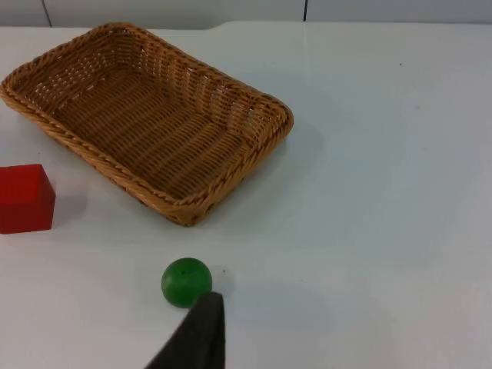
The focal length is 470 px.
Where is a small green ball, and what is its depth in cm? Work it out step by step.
Pixel: (186, 282)
Opposite edges: (164, 298), (205, 265)
Apparent size = sqrt((205 - 164)^2 + (298 - 265)^2) = 53 px
Actual size: about 4.3 cm
Distance = focal length * actual size / apparent size = 470 * 4.3 / 53 = 38.1 cm
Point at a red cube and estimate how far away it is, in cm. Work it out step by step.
Pixel: (24, 198)
Opposite edges: (28, 164), (28, 231)
Apparent size = 231 - 164 = 67 px
Actual size: about 6.5 cm
Distance = focal length * actual size / apparent size = 470 * 6.5 / 67 = 45.6 cm
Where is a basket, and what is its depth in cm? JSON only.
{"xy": [231, 186], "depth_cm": 42.9}
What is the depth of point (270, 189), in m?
0.500
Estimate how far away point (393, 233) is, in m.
0.466
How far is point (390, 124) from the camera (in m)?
0.562
